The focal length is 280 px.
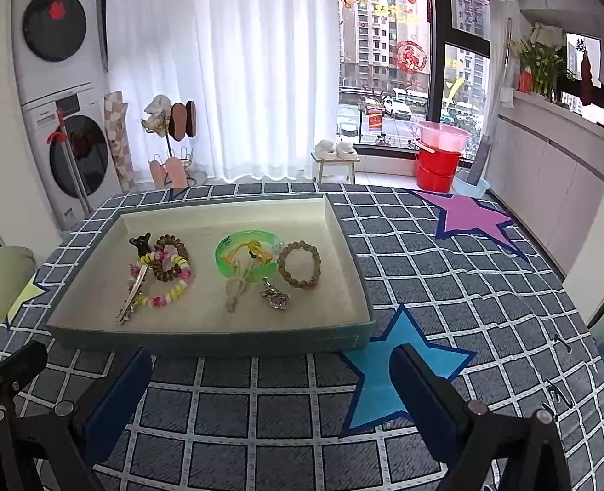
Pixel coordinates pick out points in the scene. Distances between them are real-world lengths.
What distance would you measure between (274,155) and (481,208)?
5.209 ft

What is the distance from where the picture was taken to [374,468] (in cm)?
13.5

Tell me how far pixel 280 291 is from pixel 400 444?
0.17 metres

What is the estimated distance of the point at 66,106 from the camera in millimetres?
989

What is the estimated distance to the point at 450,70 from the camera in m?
1.56

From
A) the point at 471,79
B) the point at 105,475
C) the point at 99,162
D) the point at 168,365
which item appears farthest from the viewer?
the point at 471,79

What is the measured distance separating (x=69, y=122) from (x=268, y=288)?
1.62 meters

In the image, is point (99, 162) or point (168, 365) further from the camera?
point (99, 162)

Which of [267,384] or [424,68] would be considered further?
[424,68]

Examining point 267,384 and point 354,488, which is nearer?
point 354,488

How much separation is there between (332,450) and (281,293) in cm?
14.4

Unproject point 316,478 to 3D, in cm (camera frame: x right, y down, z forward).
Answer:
(1.4, 14.2, 13.1)

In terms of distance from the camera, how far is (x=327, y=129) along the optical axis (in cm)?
173.9

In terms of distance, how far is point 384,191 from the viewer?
0.45 m

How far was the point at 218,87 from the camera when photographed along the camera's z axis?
5.064 ft

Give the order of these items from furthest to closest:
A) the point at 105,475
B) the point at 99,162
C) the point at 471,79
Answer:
the point at 471,79 → the point at 99,162 → the point at 105,475

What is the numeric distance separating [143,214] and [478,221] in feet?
1.66

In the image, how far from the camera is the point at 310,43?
1.39 metres

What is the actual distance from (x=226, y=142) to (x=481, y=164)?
1.83 metres

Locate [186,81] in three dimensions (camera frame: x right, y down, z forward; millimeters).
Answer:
(-714, -1101, 1521)

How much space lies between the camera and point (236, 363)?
201 mm

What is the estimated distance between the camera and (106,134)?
4.605 ft

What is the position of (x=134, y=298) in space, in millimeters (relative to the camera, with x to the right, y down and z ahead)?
(-161, 49, 236)
